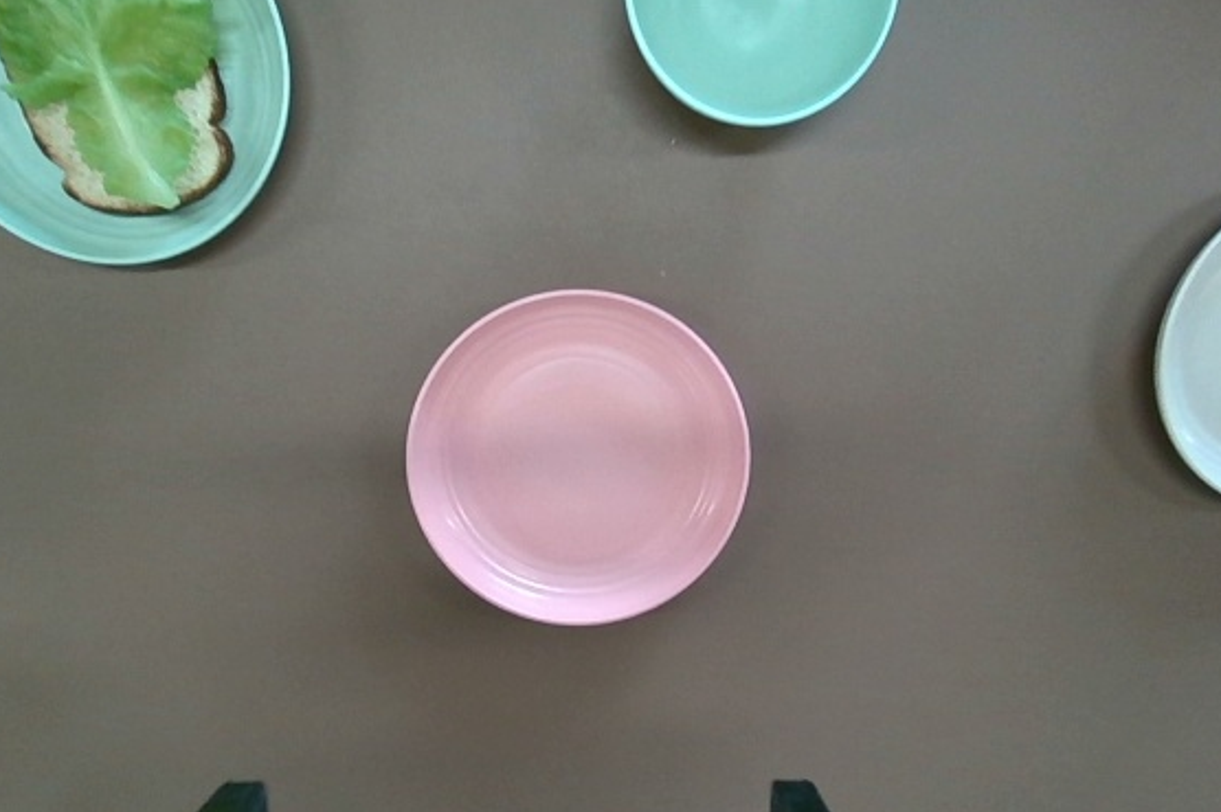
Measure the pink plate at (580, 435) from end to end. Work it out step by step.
Real size ≈ 19.7 cm
Edges: (407, 457), (747, 457)
Size in pixels = 747 - 407 = 340 px
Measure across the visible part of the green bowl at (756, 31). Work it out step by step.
Real size ≈ 12.3 cm
Edges: (635, 35), (886, 35)
Size in pixels = 886 - 635 = 251 px
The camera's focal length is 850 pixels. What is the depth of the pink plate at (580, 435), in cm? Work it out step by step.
Depth = focal length * real size / size in pixels = 850 * 19.7 / 340 = 49.2 cm
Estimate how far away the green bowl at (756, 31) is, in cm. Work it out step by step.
Depth = focal length * real size / size in pixels = 850 * 12.3 / 251 = 41.7 cm
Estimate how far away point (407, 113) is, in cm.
46.8
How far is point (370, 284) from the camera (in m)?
0.49
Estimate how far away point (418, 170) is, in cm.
47.5
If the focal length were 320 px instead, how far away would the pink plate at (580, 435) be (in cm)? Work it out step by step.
Depth = focal length * real size / size in pixels = 320 * 19.7 / 340 = 18.5 cm
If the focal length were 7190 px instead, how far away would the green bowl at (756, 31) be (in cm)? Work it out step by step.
Depth = focal length * real size / size in pixels = 7190 * 12.3 / 251 = 352.3 cm
